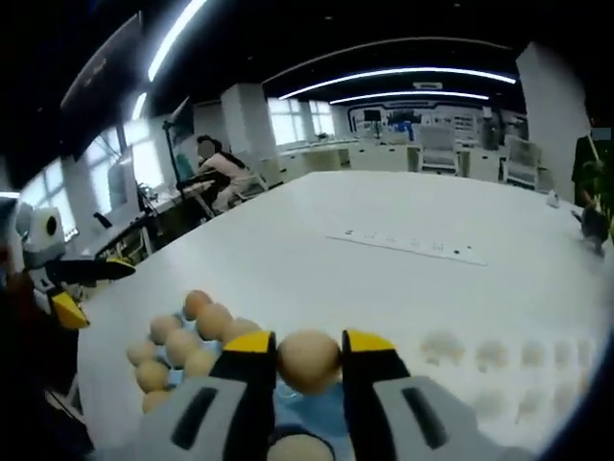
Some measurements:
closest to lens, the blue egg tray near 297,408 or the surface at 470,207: The blue egg tray near 297,408.
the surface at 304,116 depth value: 546.7 centimeters.
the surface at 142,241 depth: 143.4 centimeters.
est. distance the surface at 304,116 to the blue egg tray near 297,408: 662.5 centimeters.
